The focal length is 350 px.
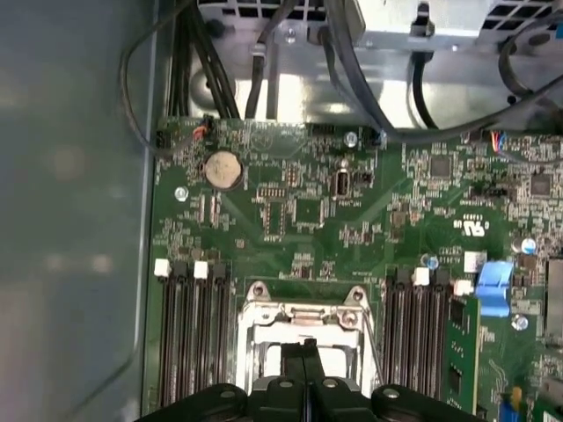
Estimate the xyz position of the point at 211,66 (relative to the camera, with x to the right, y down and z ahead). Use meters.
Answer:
(-0.041, -0.089, 0.208)

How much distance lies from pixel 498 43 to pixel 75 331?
0.275m

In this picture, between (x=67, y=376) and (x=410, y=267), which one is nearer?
(x=67, y=376)

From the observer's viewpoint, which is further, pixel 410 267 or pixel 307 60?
pixel 307 60

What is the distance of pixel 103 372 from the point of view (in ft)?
0.509

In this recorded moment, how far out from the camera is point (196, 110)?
21.6cm

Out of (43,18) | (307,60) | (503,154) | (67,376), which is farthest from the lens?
(307,60)

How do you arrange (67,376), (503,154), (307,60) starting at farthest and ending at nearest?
(307,60) > (503,154) > (67,376)

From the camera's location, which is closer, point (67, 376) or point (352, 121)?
point (67, 376)

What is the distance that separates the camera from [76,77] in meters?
0.127

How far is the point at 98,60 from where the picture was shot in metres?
0.141

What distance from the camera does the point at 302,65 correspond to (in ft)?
0.700

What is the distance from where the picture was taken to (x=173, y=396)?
0.636 feet

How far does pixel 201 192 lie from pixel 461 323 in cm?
15.3

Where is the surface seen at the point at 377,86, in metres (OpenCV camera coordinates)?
(0.060, -0.078, 0.212)

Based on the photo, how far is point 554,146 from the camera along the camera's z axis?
19.8cm

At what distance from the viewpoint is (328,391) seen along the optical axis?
102 mm

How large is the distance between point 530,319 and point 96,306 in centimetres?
22.6

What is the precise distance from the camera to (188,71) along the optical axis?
0.215m

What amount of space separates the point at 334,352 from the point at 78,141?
157 millimetres

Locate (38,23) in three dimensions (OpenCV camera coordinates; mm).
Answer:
(-74, -59, 107)

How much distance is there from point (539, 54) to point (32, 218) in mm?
279

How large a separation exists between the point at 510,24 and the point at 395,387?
0.211 meters
